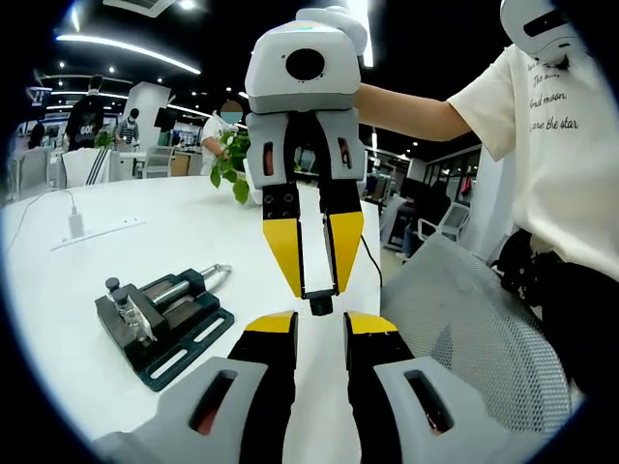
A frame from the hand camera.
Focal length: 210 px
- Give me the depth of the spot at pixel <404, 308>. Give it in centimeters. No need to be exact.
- Approx. 30 cm.
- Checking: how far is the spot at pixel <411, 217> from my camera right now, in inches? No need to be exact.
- Approx. 106 in.
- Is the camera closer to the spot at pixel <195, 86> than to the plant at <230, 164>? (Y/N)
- N.
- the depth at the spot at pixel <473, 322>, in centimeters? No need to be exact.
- Approx. 17 cm.
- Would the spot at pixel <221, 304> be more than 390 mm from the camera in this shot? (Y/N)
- N.
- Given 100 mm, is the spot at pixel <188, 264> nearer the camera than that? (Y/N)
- N.
